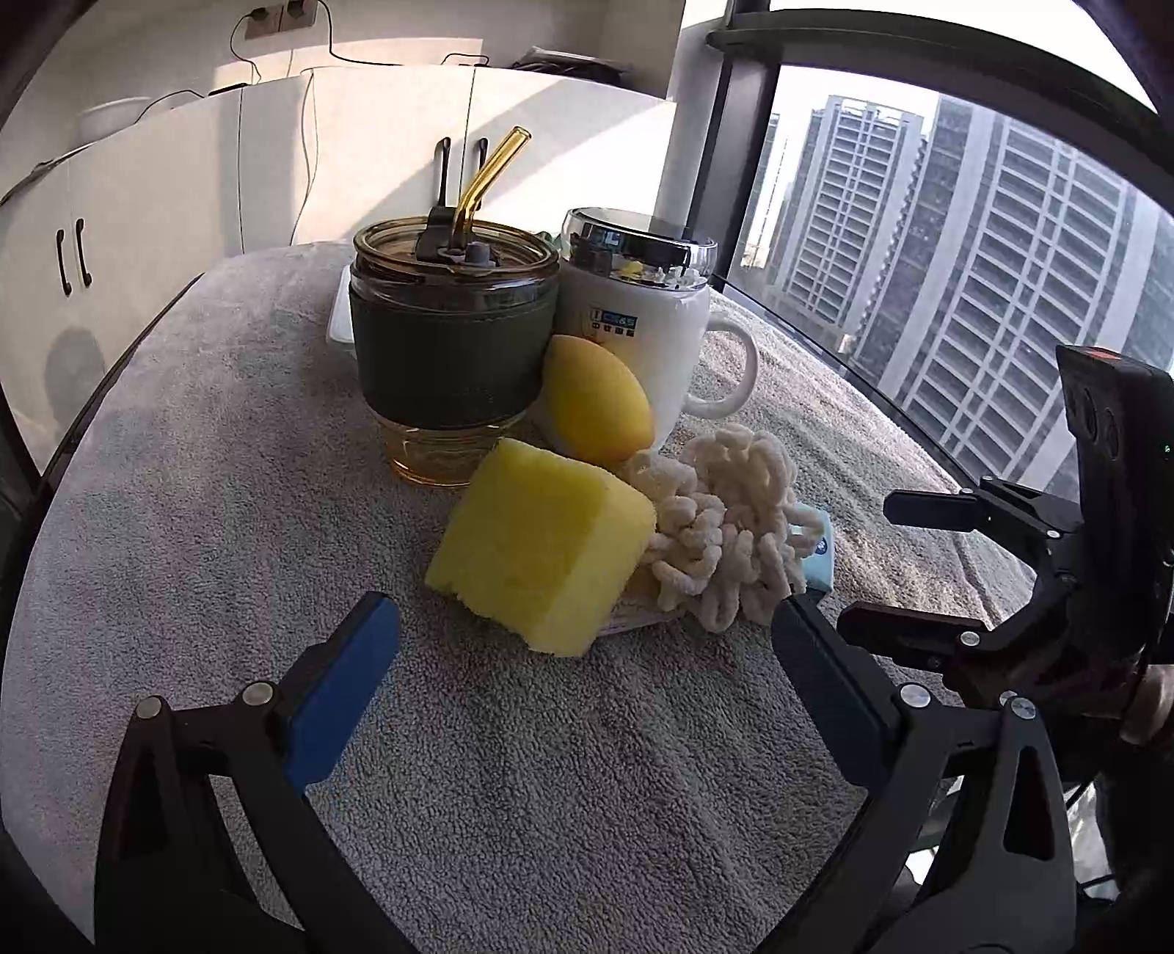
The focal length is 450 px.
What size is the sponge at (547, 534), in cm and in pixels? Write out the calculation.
Actual size ≈ 5.5 cm
Endpoints: (497, 622), (589, 464)
Size in pixels = √((589 − 497)² + (622 − 464)²) = 183 px
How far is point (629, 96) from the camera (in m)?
0.613
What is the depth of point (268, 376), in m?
0.256
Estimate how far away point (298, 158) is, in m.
0.479
